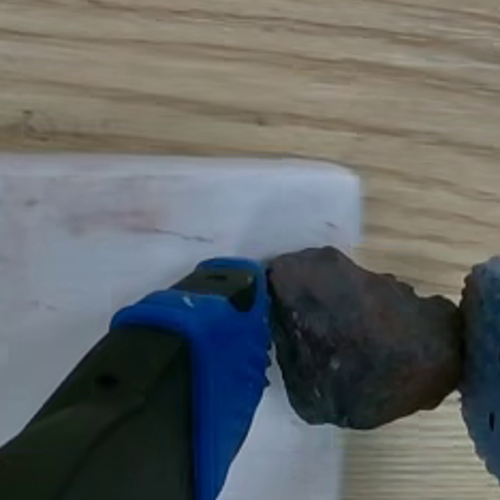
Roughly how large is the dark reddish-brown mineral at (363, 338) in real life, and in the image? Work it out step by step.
Real span: about 2.9 cm
Edge pixels: (274, 338), (460, 338)
Span in the image = 460 - 274 = 186 px
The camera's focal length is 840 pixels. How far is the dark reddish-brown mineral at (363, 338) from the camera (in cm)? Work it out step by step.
Distance from the camera = focal length * real span / span in the image = 840 * 2.9 / 186 = 13.1 cm
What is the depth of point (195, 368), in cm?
11.2
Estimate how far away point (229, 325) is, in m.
0.12
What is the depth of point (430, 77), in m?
0.12
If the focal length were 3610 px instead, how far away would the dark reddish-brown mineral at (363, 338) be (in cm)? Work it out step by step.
Distance from the camera = focal length * real span / span in the image = 3610 * 2.9 / 186 = 56.3 cm
